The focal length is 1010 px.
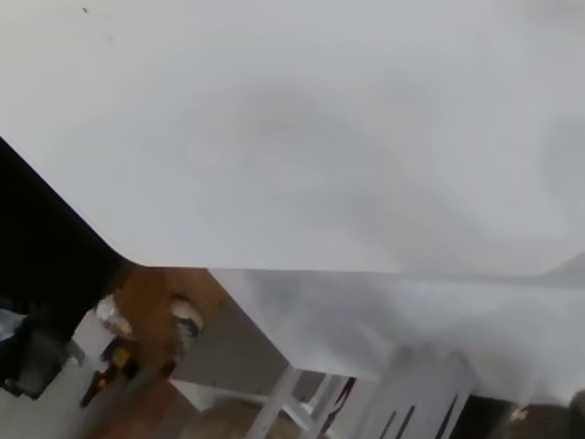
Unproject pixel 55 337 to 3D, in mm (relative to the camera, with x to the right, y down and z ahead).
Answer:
(-439, 218, 1876)

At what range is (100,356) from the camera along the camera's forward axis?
2.900m

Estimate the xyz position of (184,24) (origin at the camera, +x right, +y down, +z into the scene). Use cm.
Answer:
(-5.6, -10.1, 51.7)

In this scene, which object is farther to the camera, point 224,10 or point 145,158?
point 145,158

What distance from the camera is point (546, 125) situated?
0.449 meters

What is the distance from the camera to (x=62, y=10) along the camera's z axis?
0.562 metres

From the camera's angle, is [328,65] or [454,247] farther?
[454,247]

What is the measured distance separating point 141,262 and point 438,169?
34.6cm

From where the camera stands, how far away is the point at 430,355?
1.342 metres

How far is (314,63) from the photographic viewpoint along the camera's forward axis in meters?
0.491

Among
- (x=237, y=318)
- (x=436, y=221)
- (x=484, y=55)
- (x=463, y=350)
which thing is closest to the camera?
(x=484, y=55)

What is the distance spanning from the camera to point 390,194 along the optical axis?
1.809ft

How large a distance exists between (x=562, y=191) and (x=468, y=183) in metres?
0.049

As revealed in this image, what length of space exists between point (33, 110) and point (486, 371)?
80.6cm

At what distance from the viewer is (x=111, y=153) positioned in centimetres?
67.1

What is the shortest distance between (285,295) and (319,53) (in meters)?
0.948

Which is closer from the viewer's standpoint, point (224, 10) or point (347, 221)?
point (224, 10)

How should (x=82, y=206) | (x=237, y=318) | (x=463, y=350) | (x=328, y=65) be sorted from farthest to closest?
(x=237, y=318) → (x=463, y=350) → (x=82, y=206) → (x=328, y=65)

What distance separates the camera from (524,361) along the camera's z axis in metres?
1.237

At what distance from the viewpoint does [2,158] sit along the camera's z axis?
167.4 cm

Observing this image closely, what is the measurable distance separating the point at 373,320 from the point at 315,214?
2.474 feet

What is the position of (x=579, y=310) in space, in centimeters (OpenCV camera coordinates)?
(30.8, 9.8, 109.4)

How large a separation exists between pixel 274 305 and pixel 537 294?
45.6 cm
